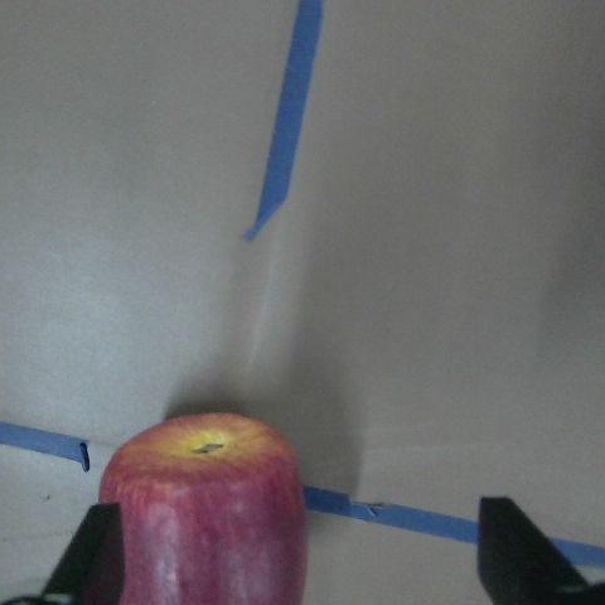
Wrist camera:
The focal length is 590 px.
Question: Estimate how far the apple seen at <204, 485> sits to the left or right of the gripper tips. Answer in a sentence.
Answer: It's 28 millimeters to the left.

Question: how far till the fingertips are even with the apple seen at <204, 485>
Tell me briefly.
Answer: Something like 30 millimeters.

